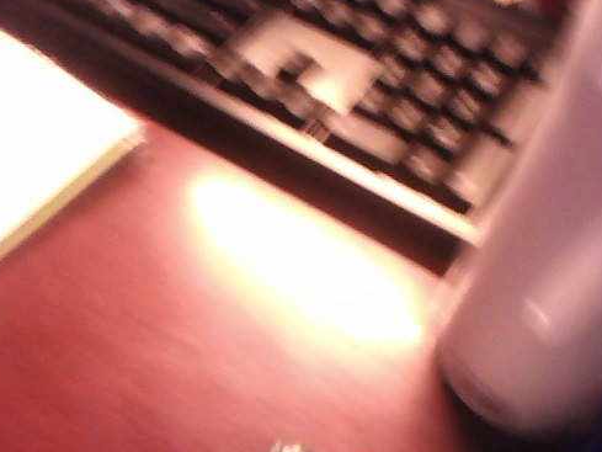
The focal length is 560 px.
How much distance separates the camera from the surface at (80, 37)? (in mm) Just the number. 278
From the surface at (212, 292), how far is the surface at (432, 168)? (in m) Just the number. 0.100
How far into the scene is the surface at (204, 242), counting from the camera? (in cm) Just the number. 22.6
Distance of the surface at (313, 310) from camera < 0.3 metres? Yep
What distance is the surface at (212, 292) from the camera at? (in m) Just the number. 0.212
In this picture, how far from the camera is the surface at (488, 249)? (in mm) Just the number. 145
